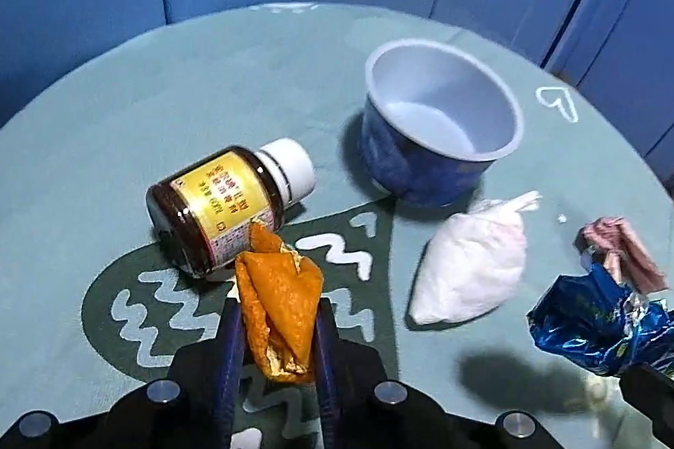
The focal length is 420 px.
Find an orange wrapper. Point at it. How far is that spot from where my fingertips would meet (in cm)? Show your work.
Where the fingertips would meet: pixel (276, 324), depth ≈ 13.1 cm
Orange wrapper: pixel (280, 285), depth ≈ 11.3 cm
Forward = object depth - fingertip depth = 11.3 - 13.1 = -1.8 cm
Right of the fingertips ≈ 0.1 cm
Down from the fingertips ≈ -1.6 cm
Total distance = sqrt(forward^2 + right^2 + down^2) = sqrt((-1.8)^2 + 0.1^2 + (-1.6)^2) = 2.4 cm
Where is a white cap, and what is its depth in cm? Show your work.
Position in the image: (284, 156)
Opposite edges: (274, 141), (304, 197)
Size in pixels = sqrt((304 - 274)^2 + (197 - 141)^2) = 64 px
True size ≈ 2.8 cm
Depth = focal length * true size / size in pixels = 420 * 2.8 / 64 = 18.4 cm
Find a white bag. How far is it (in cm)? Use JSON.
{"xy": [473, 260], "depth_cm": 17.3}
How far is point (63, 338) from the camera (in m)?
0.17
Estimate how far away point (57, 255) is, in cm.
18.7
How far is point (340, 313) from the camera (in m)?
0.18
